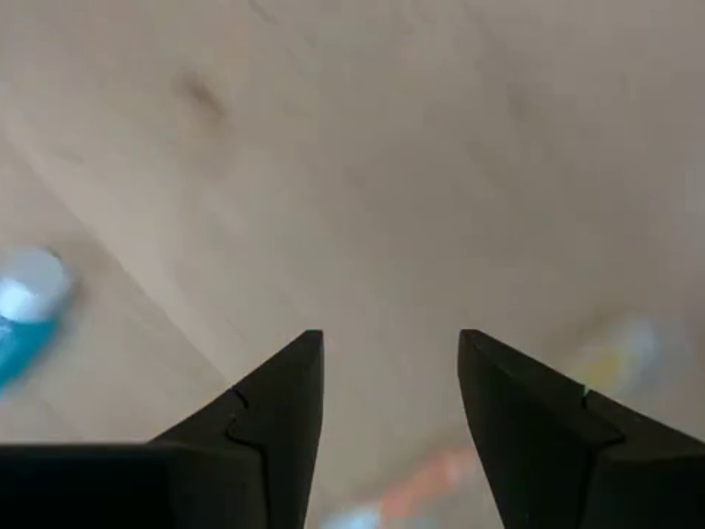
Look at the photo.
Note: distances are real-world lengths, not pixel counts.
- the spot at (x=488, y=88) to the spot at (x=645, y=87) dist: 3.8 centimetres
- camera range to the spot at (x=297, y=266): 16.5 centimetres
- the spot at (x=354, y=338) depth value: 17.0 centimetres
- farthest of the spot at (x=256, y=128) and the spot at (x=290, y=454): the spot at (x=256, y=128)
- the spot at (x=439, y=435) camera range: 17.5 centimetres
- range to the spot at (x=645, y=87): 12.1 centimetres
